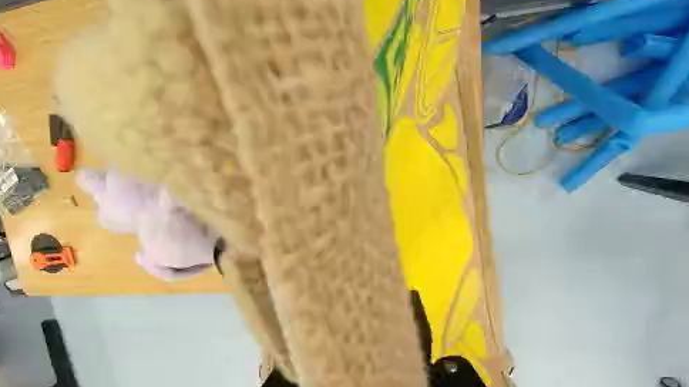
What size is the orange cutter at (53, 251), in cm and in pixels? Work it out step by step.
Physical size ≈ 8.6 cm
Endpoints: (51, 273), (55, 237)
Size in the image = sqrt((55 - 51)^2 + (273 - 237)^2) = 36 px
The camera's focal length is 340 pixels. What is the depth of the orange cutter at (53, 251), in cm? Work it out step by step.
Distance from the camera = focal length * physical size / size in the image = 340 * 8.6 / 36 = 81.2 cm
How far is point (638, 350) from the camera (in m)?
1.305
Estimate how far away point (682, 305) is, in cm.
124.5
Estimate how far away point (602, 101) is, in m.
0.844
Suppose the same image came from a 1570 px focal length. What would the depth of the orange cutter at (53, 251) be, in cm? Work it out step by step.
Distance from the camera = focal length * physical size / size in the image = 1570 * 8.6 / 36 = 375.1 cm
